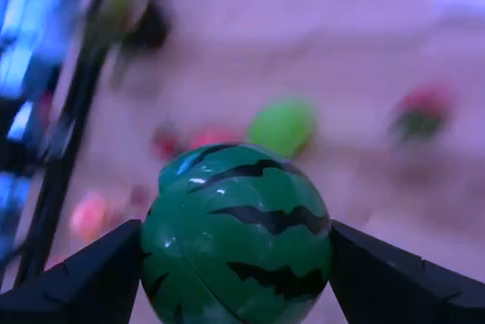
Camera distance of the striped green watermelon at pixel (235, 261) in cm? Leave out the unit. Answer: 8.0
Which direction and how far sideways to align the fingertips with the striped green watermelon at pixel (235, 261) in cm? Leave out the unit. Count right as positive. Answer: -0.4
